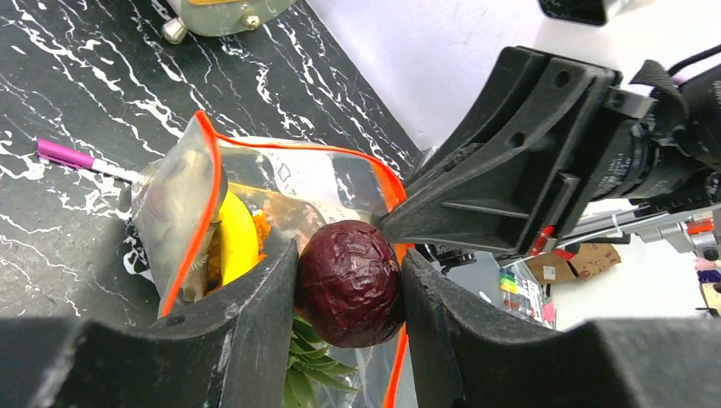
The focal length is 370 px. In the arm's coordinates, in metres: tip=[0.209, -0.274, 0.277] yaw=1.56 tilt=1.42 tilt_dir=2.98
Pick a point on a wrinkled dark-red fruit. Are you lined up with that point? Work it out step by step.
Wrinkled dark-red fruit: at (349, 301)
Spot straight below the gripper: (349, 253)
Offset right in the image ~ -0.011 m
Offset up in the image ~ -0.023 m
Image right, in the arm's axes = (cos(yaw), sin(yaw)) = (cos(1.56), sin(1.56)) = (0.011, 1.000)
Image up, in the arm's axes = (-sin(yaw), cos(yaw)) = (-1.000, 0.011)
Move = offset right * image right + offset up * image up = -0.011 * (0.011, 1.000) + (-0.023) * (-1.000, 0.011) = (0.023, -0.011) m
New position = tip + move = (0.209, -0.274) + (0.023, -0.011) = (0.232, -0.285) m
Length of the move = sqrt(0.023**2 + (-0.011)**2) = 0.025 m
Lined up (within 0.02 m)? 0.025 >= 0.02, so no
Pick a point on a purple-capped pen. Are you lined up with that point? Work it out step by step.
Purple-capped pen: at (53, 152)
Spot straight below the gripper: (349, 253)
Offset right in the image ~ -0.105 m
Offset up in the image ~ 0.133 m
Image right, in the arm's axes = (cos(yaw), sin(yaw)) = (cos(1.56), sin(1.56)) = (0.011, 1.000)
Image up, in the arm's axes = (-sin(yaw), cos(yaw)) = (-1.000, 0.011)
Move = offset right * image right + offset up * image up = -0.105 * (0.011, 1.000) + 0.133 * (-1.000, 0.011) = (-0.134, -0.104) m
New position = tip + move = (0.209, -0.274) + (-0.134, -0.104) = (0.075, -0.378) m
Length of the move = sqrt((-0.134)**2 + (-0.104)**2) = 0.170 m
Lined up (within 0.02 m)? 0.170 >= 0.02, so no
